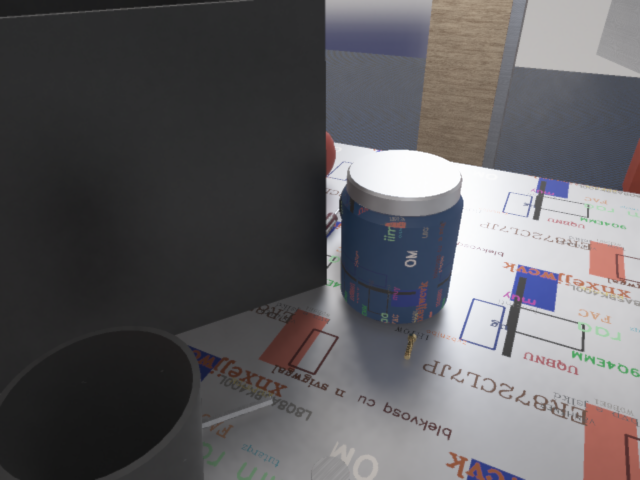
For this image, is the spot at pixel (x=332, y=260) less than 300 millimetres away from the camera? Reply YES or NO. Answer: NO.
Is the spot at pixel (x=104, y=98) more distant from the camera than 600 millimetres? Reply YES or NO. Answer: NO.
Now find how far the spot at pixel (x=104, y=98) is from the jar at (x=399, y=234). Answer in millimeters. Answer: 192 millimetres.
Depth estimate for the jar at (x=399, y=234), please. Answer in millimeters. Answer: 311 millimetres.
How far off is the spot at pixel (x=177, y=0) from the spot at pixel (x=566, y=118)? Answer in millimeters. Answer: 3092 millimetres.
